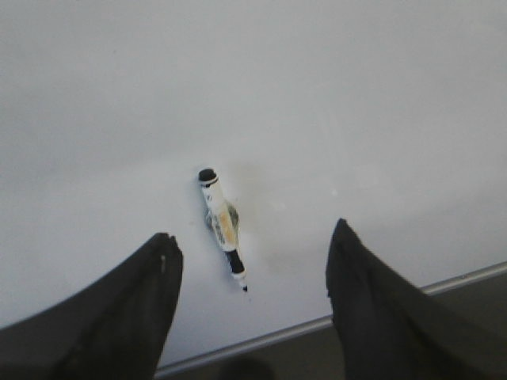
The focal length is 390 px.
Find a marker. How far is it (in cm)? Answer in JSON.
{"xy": [223, 218], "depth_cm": 33.1}
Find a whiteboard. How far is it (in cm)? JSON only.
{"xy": [360, 111], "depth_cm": 33.6}
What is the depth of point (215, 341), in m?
0.432
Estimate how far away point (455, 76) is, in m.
0.337
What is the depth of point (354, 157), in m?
0.356
